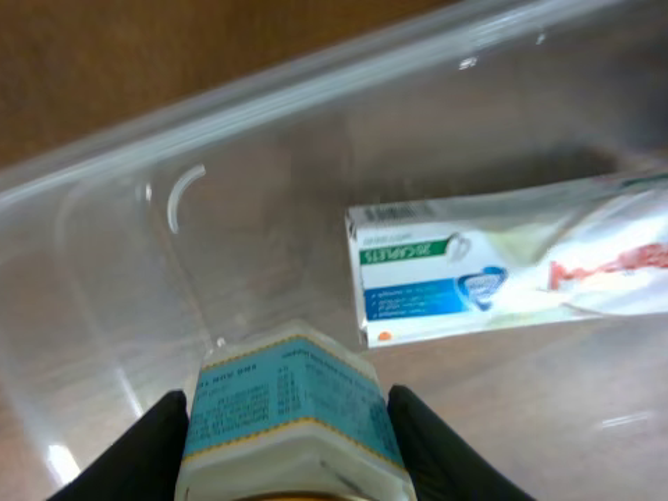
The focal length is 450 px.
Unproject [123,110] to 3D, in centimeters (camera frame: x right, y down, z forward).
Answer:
(-8.8, -5.8, 18.0)

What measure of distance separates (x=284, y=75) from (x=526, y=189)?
105 millimetres

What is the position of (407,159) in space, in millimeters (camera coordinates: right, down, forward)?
(30, -38, 190)

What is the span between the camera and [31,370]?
0.696 feet

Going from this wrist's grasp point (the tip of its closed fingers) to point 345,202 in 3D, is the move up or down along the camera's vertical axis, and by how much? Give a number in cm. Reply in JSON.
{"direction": "up", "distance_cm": 5.4}

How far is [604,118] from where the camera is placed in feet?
0.622

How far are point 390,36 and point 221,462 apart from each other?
16.3cm

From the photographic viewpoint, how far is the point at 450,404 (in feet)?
0.746

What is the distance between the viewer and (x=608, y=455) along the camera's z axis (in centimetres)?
24.0

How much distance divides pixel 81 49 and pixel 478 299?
182 millimetres

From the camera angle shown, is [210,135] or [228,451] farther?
[210,135]

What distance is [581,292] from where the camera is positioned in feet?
0.555

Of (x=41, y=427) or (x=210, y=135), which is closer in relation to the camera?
(x=210, y=135)

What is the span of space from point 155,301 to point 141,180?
0.185ft

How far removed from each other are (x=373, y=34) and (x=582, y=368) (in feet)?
0.587

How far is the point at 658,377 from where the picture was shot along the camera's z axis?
0.745 feet

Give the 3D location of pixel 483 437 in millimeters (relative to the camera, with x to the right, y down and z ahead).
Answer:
(74, 94, 233)

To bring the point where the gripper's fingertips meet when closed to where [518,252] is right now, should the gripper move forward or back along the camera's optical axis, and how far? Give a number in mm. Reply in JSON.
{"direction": "forward", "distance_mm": 68}

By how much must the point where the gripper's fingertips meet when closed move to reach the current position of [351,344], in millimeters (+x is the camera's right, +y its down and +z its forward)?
(17, 10, 121)

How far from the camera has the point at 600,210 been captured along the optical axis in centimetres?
16.5

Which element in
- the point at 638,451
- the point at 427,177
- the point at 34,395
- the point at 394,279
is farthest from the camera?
the point at 638,451

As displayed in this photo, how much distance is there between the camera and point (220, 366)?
88 millimetres

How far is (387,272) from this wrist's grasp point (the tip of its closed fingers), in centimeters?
7.9

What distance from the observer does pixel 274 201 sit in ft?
0.632

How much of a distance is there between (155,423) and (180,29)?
155 mm

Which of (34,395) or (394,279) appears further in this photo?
(34,395)

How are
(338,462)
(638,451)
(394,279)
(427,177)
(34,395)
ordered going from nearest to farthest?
1. (338,462)
2. (394,279)
3. (427,177)
4. (34,395)
5. (638,451)
